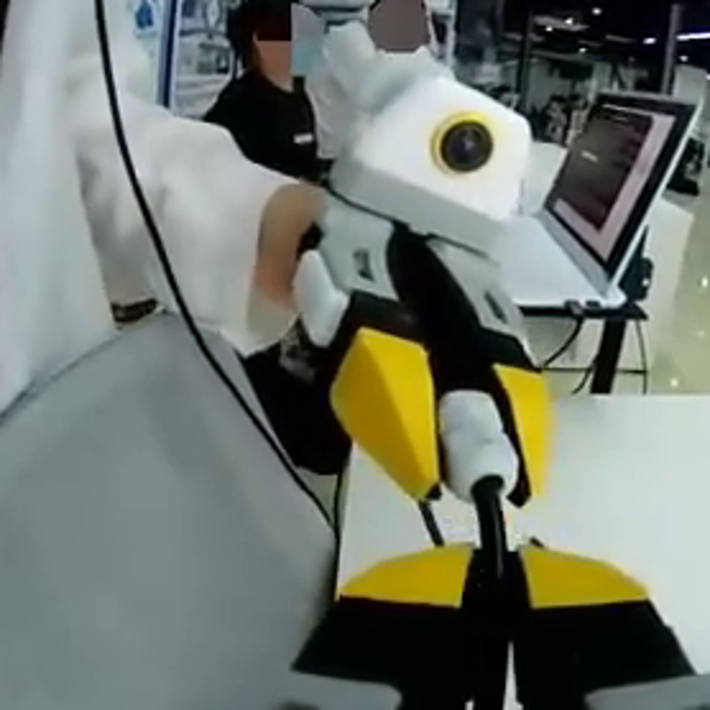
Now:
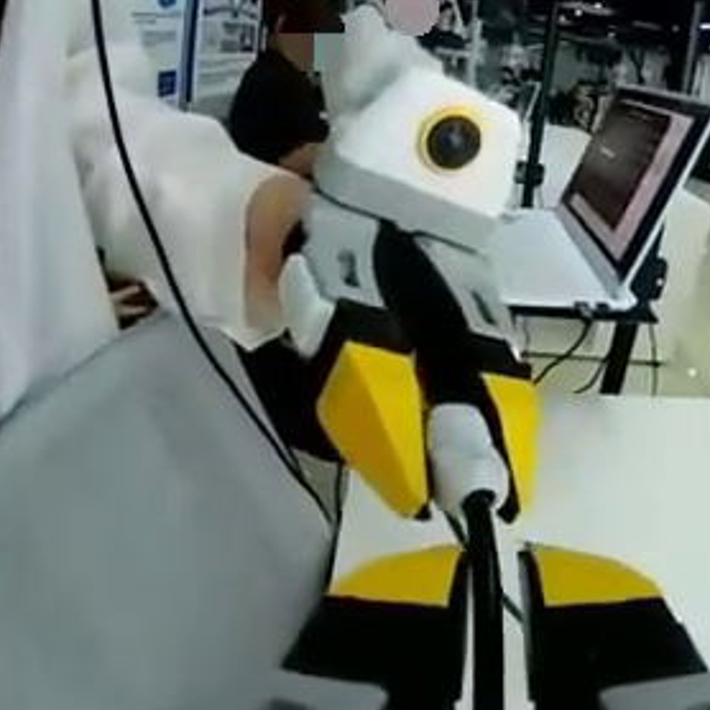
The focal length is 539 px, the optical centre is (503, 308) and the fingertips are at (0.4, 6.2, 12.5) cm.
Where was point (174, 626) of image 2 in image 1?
[179, 632]
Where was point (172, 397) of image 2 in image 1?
[172, 396]
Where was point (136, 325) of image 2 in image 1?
[134, 324]
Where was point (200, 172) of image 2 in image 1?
[207, 177]
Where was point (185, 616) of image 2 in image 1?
[189, 621]
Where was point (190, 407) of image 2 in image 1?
[191, 407]
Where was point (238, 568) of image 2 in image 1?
[241, 573]
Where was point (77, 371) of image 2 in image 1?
[75, 368]
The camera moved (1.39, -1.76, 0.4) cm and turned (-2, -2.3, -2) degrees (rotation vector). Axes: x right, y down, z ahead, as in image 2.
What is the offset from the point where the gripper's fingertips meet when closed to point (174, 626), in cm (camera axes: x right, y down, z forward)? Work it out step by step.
Match in image 1: (179, 632)
Lens distortion: too large to triangulate
Depth by eye ≈ 22.1 cm
Right of the camera ≈ -18.4 cm
Down from the camera ≈ 17.9 cm
Offset = (right, down, depth) - fingertips = (-18.4, 17.9, 22.1) - (0.4, 6.2, 12.5) = (-18.8, 11.7, 9.6) cm
Would closing now pinch that exact spot? no
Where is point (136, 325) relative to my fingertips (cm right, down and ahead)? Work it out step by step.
Match in image 1: (134, 324)
Lens distortion: too large to triangulate
Depth by eye ≈ 26.5 cm
Right of the camera ≈ -21.7 cm
Down from the camera ≈ 1.0 cm
Offset = (right, down, depth) - fingertips = (-21.7, 1.0, 26.5) - (0.4, 6.2, 12.5) = (-22.1, -5.2, 14.0) cm
Would closing now pinch that exact spot? no
